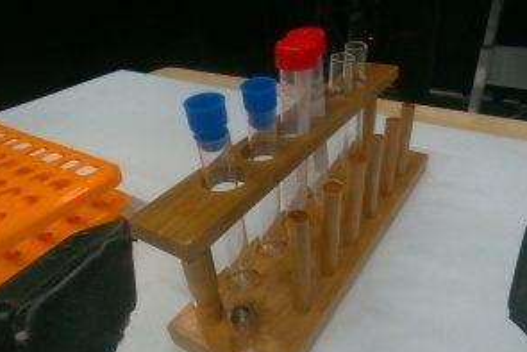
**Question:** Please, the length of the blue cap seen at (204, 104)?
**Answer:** Somewhere around 1 inch.

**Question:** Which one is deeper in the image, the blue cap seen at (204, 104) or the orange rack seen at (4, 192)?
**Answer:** The orange rack is farther.

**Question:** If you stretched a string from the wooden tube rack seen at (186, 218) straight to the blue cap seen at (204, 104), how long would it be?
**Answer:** Around 2 inches, point to point.

